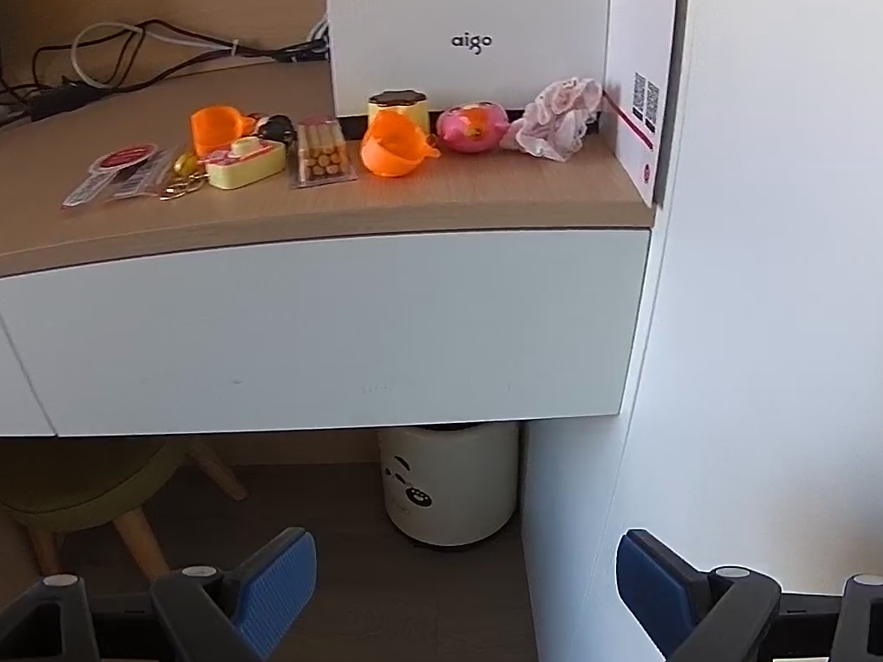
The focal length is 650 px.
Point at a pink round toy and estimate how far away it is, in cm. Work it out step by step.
Pixel: (474, 129)
Endpoints: (435, 129), (508, 129)
Size in pixels = 508 - 435 = 73 px
Physical size: about 4.9 cm
Distance = focal length * physical size / size in pixels = 650 * 4.9 / 73 = 43.6 cm
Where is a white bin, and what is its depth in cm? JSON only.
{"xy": [449, 483], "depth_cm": 100.2}
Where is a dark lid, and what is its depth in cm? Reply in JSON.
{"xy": [397, 97], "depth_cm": 41.7}
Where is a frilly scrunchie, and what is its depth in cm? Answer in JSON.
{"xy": [561, 119], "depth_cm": 40.7}
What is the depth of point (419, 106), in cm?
41.0
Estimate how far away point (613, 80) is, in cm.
40.8
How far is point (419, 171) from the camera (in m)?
0.405
